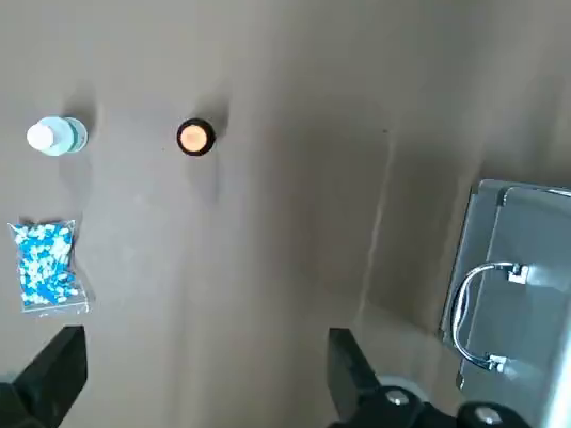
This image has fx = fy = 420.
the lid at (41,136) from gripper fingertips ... 377 millimetres
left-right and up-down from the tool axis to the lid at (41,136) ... left 206 millimetres, up 83 millimetres
